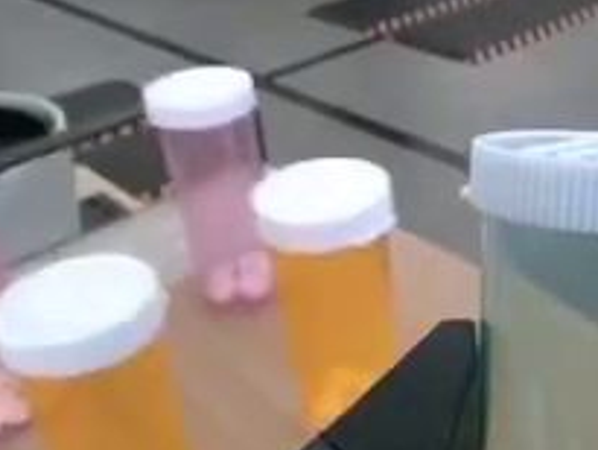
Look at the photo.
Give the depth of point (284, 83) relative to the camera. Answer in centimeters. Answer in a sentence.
Seen from the camera, point (284, 83) lies at a depth of 313.7cm.
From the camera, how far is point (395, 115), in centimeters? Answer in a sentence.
Point (395, 115) lies at roughly 279.6cm from the camera.
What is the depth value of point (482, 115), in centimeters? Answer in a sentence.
Point (482, 115) sits 271.5cm from the camera.
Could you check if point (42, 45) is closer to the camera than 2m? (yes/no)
No.
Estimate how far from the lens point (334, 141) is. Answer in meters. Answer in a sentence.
Along the camera's viewing axis, point (334, 141) is 2.709m out.
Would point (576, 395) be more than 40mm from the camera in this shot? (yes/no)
Yes.
